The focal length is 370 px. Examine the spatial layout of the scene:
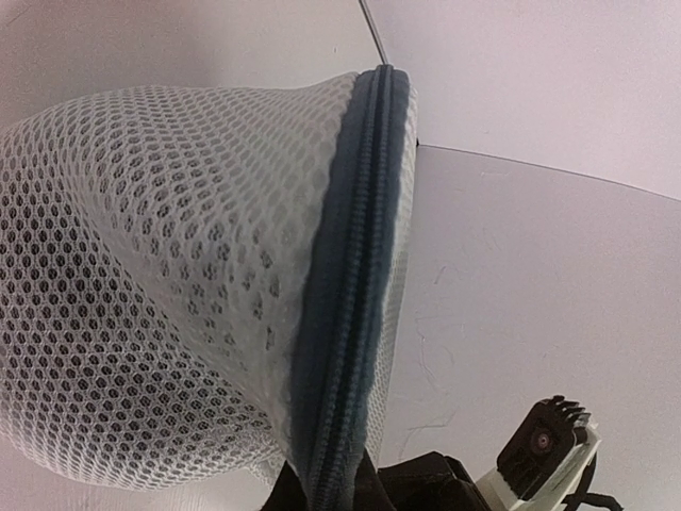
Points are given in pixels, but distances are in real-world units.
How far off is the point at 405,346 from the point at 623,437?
1.842 feet

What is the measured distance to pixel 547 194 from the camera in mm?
734

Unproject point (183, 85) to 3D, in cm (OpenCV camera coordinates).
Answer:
(-9.1, -10.1, 19.5)

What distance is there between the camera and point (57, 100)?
126 mm

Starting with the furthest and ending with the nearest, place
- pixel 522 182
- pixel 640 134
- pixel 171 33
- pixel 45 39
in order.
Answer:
pixel 522 182, pixel 640 134, pixel 171 33, pixel 45 39

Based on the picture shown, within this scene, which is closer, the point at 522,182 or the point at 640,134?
the point at 640,134

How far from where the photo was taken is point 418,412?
0.720m

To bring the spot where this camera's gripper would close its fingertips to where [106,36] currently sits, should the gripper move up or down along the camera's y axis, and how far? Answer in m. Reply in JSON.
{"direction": "up", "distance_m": 0.160}

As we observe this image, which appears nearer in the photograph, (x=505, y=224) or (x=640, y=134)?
(x=640, y=134)

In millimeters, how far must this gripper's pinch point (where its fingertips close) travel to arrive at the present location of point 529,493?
145

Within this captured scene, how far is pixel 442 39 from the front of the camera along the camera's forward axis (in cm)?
48.4

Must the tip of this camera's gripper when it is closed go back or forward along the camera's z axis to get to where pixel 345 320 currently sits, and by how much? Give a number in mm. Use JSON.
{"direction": "back", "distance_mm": 27}

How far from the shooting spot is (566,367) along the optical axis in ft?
2.085

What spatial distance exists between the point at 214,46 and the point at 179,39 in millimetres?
32

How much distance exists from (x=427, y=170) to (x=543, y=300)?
1.330 feet

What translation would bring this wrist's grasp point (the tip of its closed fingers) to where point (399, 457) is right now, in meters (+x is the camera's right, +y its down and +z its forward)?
(0.151, 0.406, 0.615)

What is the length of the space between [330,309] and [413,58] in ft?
1.977

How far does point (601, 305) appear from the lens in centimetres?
63.6

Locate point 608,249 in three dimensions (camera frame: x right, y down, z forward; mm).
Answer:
(622, -1, 656)

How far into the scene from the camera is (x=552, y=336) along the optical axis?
0.663 m

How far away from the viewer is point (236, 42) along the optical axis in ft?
0.739

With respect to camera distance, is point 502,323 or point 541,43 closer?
point 541,43

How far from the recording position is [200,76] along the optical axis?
0.205 m

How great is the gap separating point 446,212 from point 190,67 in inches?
27.69

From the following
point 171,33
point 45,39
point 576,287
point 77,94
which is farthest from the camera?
point 576,287

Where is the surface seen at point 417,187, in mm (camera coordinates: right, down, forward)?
(204, -147, 841)

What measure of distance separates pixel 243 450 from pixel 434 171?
81.0 cm
